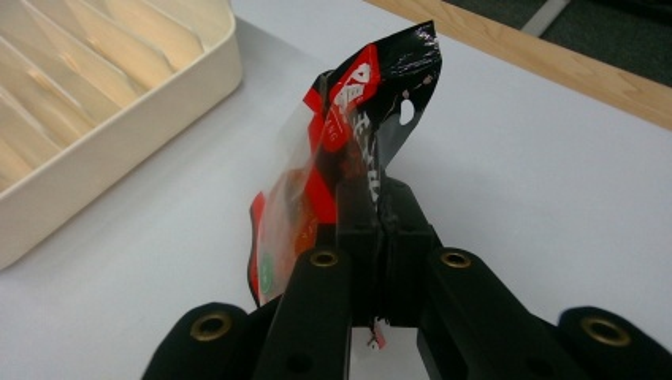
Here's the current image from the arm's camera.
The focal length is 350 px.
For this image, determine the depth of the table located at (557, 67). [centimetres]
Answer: I'd estimate 30.9cm.
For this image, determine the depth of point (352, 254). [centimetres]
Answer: I'd estimate 7.9cm.
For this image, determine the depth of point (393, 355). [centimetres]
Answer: I'd estimate 17.6cm.
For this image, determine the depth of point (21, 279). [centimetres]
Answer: I'd estimate 20.0cm.
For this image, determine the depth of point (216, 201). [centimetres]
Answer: I'd estimate 22.5cm.
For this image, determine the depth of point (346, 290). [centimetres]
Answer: I'd estimate 6.4cm.
